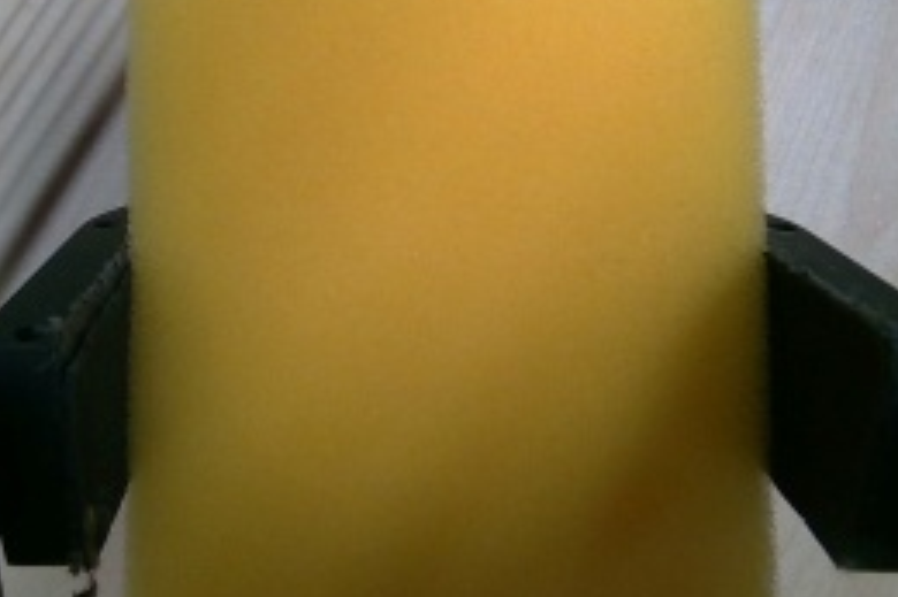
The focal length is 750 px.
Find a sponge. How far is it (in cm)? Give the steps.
Position in the image: (447, 212)
Edges: (132, 231), (761, 231)
Size in the image = 761 - 132 = 629 px
Actual size ~ 6.7 cm
Depth = focal length * actual size / size in the image = 750 * 6.7 / 629 = 8.0 cm
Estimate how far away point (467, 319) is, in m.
0.08
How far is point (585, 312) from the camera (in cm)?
7.7
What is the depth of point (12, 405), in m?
0.07
